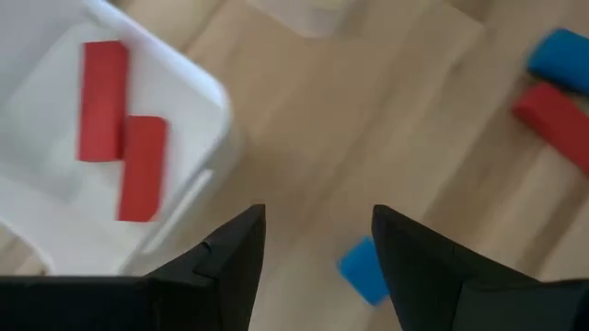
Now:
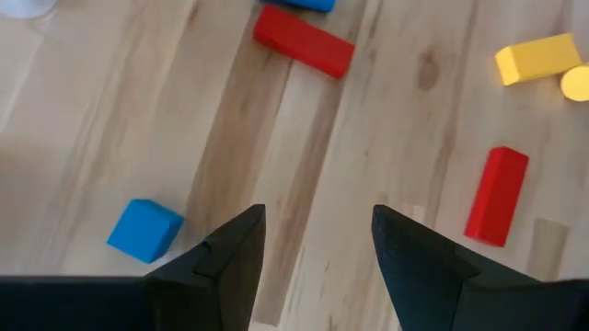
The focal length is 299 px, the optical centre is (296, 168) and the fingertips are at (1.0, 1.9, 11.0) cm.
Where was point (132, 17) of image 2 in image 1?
[400, 55]
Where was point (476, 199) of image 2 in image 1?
out of view
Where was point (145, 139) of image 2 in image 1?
[379, 175]
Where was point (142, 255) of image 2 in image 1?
[367, 292]
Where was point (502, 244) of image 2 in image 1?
out of view
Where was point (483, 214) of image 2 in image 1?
out of view
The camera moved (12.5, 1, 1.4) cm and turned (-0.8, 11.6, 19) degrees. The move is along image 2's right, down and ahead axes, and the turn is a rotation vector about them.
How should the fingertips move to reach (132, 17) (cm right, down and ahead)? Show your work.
Same point in image 1: (400, 55)
Lens distortion: small
With the camera's turn undone = (400, 55) rotated by (0.8, -11.6, -19) degrees = (296, 37)
Parallax in x = 296 - 132 = 164 px
Pixels from centre = 296 - 296 = 0 px
Depth = (focal length * move right - pixels from centre * move ahead) / parallax = (299 * 12.5 - 0 * 1.4) / 164 = (3737.5 - 0) / 164 = 3737.5 / 164 = 22.8 cm
Right of the camera: about -12.6 cm
Down from the camera: about -11.7 cm
Offset = (right, down, depth) - fingertips = (-12.6, -11.7, 22.8) - (1.0, 1.9, 11.0) = (-13.6, -13.6, 11.8) cm
If I closed now, would that point be between the fingertips? no
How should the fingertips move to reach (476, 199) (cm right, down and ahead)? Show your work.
Same point in image 1: out of view, so can't triangulate
Depth by eye: about 23.9 cm
Right of the camera: about 14.6 cm
Down from the camera: about 2.5 cm
Offset = (right, down, depth) - fingertips = (14.6, 2.5, 23.9) - (1.0, 1.9, 11.0) = (13.6, 0.6, 12.9) cm
If I closed now, would that point be between the fingertips? no
